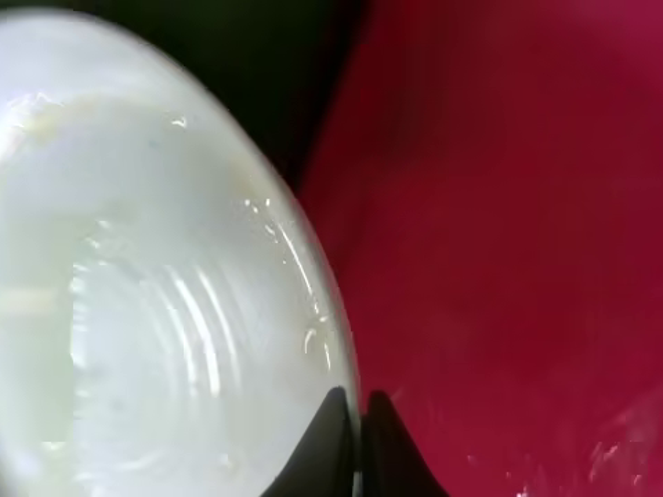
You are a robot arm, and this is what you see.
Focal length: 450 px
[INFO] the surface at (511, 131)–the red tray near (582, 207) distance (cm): 3
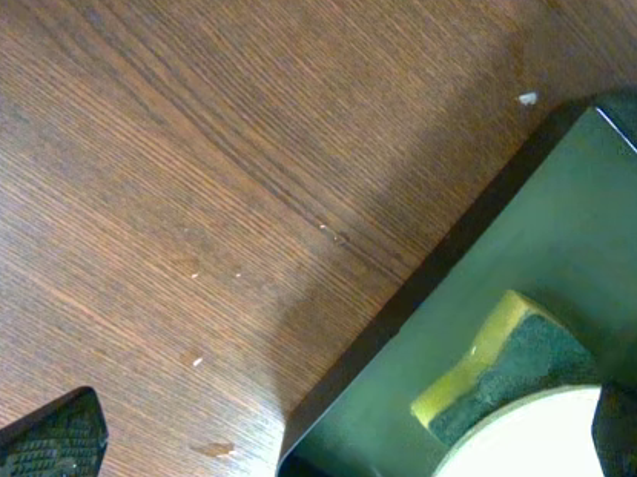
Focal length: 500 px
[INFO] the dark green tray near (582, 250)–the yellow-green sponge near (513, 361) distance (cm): 8
